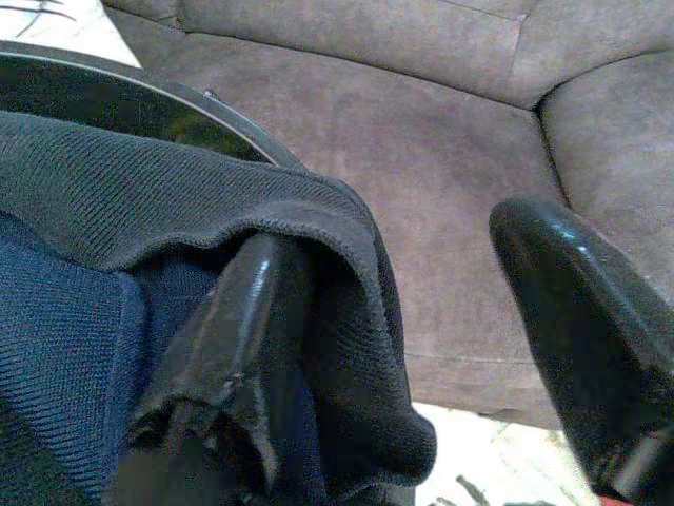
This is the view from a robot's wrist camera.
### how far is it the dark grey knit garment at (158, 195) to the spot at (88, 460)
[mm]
My estimate is 60 mm.

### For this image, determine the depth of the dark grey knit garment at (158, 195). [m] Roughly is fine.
The dark grey knit garment at (158, 195) sits about 0.11 m away.

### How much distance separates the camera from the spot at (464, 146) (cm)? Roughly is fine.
Close to 67 cm.

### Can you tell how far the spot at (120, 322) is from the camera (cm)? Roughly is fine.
Estimated at 9 cm.

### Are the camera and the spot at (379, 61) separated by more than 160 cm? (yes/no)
No.

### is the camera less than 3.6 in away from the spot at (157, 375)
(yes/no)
Yes.

